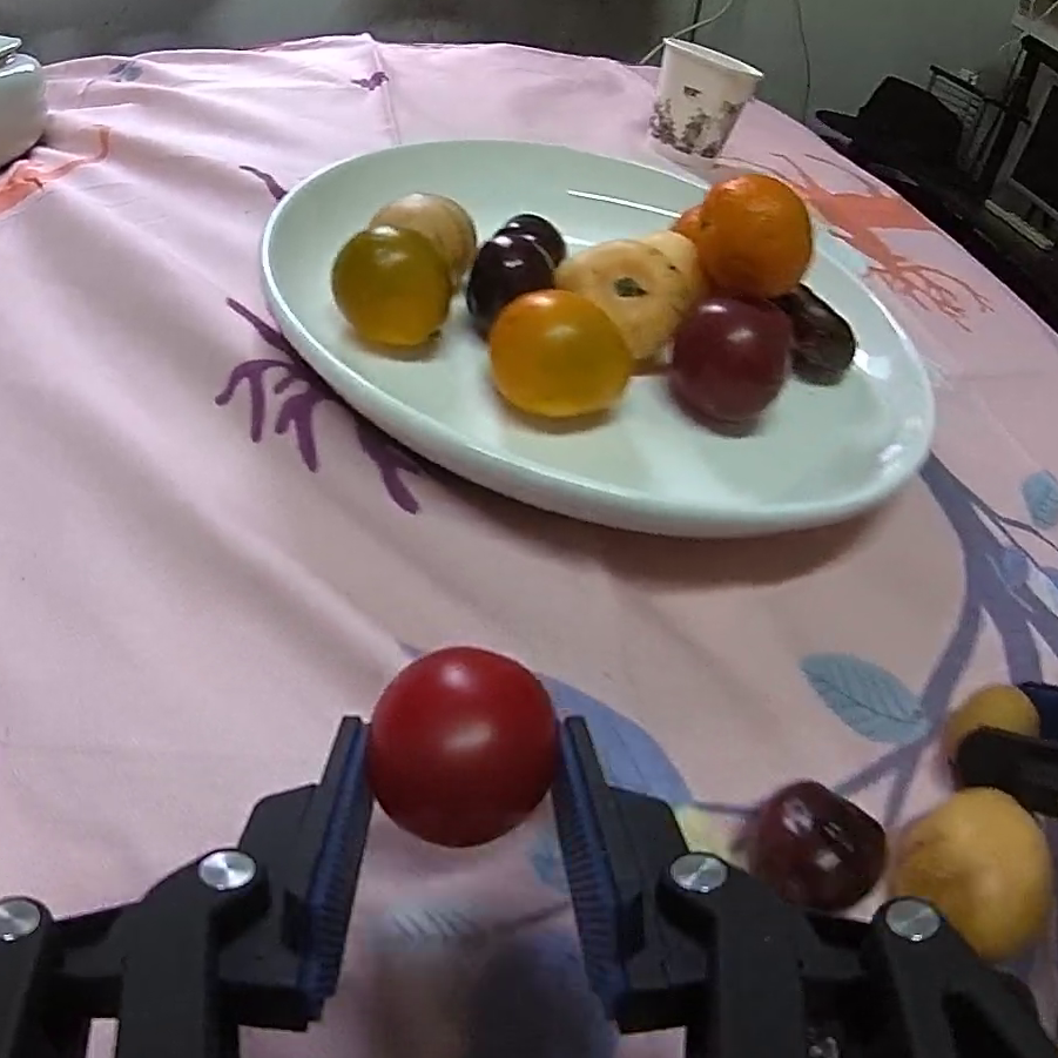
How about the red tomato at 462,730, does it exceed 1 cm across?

yes

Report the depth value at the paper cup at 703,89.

about 38.8 cm

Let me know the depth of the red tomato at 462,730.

about 10.5 cm

